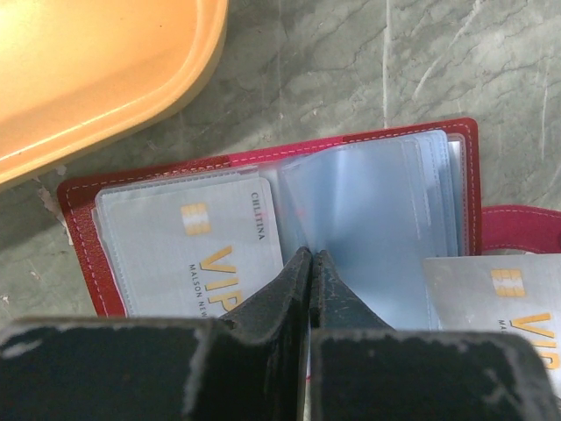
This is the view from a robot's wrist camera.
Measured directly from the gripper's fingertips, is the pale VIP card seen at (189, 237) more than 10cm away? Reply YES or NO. NO
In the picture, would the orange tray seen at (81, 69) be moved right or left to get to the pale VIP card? right
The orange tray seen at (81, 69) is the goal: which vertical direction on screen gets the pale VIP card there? up
